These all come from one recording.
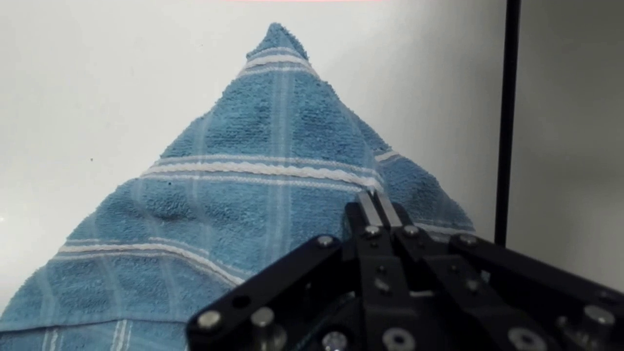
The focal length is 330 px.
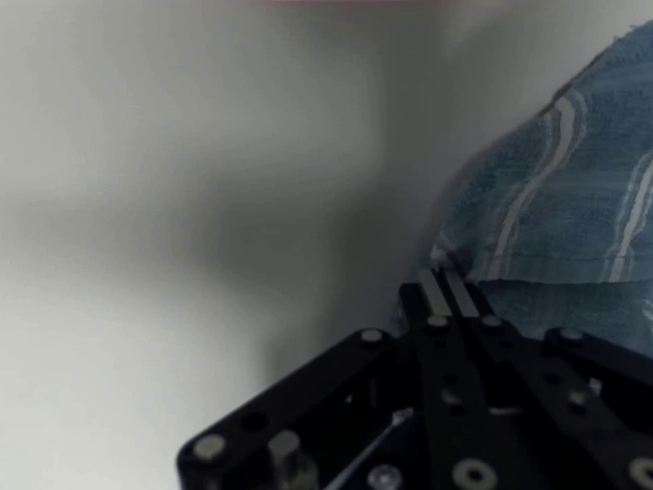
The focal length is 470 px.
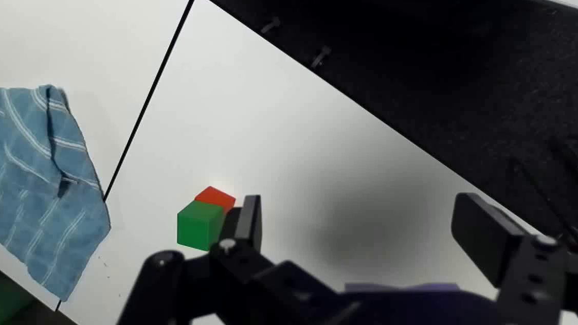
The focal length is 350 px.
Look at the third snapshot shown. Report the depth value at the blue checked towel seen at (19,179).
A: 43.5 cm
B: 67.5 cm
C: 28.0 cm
B
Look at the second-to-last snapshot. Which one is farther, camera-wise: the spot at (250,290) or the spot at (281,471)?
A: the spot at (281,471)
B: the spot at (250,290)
B
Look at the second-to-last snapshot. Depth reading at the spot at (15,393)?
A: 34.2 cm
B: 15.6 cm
B
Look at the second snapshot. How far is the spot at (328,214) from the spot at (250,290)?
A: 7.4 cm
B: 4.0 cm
B
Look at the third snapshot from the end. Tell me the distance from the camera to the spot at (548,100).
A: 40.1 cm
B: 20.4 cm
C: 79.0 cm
B
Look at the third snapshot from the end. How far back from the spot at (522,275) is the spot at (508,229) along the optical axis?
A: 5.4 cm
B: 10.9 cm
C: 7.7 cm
B
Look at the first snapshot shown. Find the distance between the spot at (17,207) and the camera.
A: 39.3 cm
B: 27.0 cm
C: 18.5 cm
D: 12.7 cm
B
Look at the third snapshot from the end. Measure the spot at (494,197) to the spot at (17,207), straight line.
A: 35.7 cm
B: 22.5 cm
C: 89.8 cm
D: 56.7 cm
A
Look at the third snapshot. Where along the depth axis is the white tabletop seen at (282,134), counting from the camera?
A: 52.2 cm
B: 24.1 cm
A
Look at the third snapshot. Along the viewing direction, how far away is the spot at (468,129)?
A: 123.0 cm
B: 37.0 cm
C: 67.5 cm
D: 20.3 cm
A
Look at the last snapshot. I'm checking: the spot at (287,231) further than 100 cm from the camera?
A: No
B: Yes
A
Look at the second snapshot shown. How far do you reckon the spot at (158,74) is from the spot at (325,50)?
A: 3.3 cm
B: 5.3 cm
B
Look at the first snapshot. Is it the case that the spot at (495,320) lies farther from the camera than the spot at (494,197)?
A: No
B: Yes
A
